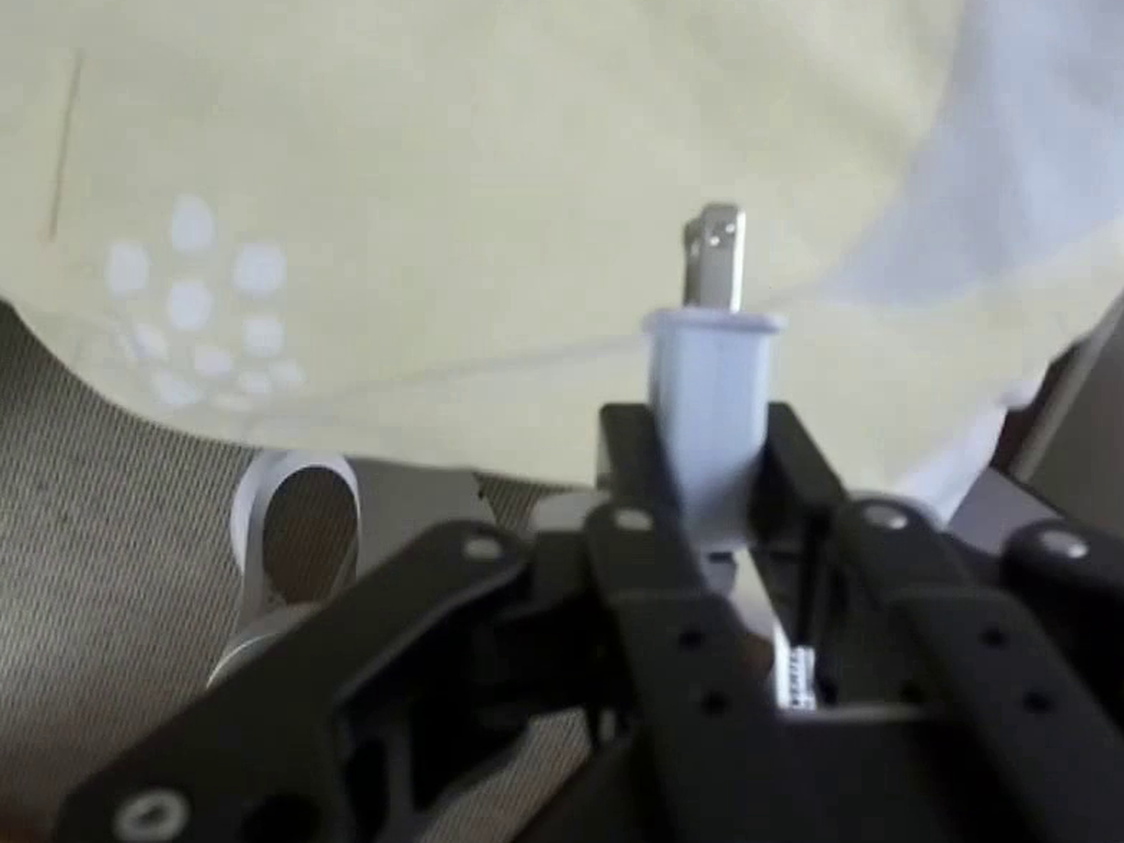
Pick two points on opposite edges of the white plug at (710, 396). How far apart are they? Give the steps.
Physical size ≈ 1.7 cm
Edge pixels: (649, 389), (767, 404)
Apparent size = √((767 - 649)² + (404 - 389)²) = 119 px
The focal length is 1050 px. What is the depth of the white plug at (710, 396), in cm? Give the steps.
Distance = focal length × physical size / apparent size = 1050 × 1.7 / 119 = 15.0 cm
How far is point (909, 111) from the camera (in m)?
0.253
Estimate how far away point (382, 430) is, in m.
0.283
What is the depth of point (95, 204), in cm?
25.8
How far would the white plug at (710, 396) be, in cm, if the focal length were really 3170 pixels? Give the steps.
Distance = focal length × physical size / apparent size = 3170 × 1.7 / 119 = 45.3 cm
